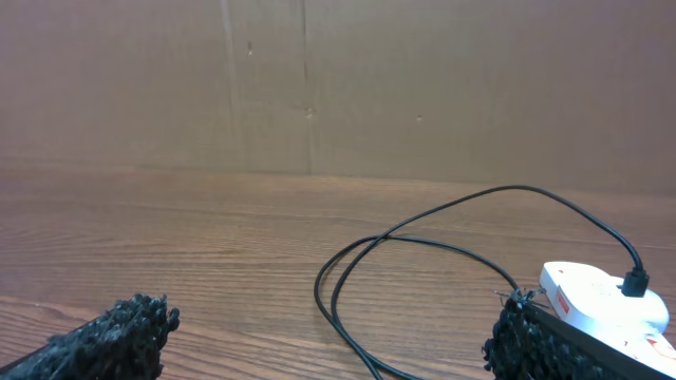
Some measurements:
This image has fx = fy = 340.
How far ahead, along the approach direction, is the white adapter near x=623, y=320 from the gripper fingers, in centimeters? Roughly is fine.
12 centimeters or so.

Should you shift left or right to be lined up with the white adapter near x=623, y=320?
Right, that's it.

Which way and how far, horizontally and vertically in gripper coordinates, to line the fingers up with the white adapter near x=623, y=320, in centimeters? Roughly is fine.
It's 22 centimeters to the right and 13 centimeters down in the gripper's frame.

